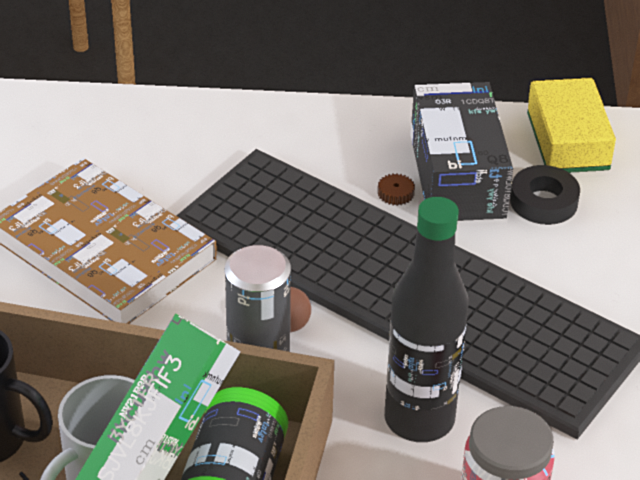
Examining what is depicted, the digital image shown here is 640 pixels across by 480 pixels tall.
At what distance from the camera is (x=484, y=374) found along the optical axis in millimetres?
1409

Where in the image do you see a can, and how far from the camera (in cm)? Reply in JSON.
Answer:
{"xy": [258, 297], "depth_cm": 131.7}

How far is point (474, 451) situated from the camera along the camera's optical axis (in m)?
1.24

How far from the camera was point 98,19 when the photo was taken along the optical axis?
3209 mm

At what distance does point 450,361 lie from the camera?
1.31 m

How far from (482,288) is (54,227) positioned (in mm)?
394

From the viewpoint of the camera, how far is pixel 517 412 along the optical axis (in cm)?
126.4

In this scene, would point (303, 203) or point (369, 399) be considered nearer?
point (369, 399)

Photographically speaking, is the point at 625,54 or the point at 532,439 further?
the point at 625,54

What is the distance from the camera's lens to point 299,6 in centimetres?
325.3

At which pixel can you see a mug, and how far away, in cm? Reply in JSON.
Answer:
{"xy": [13, 406], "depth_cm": 132.0}

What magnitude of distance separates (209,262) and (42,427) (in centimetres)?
27.5

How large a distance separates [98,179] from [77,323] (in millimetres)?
245

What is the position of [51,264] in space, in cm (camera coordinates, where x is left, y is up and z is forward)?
(24.1, -2.2, 149.0)

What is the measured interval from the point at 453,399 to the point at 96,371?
300 millimetres

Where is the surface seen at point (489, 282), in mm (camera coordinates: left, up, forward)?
(-152, -38, 1490)

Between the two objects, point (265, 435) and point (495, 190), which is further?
point (495, 190)

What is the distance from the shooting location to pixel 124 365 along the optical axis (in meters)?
1.38

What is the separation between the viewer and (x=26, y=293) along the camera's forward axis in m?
1.49
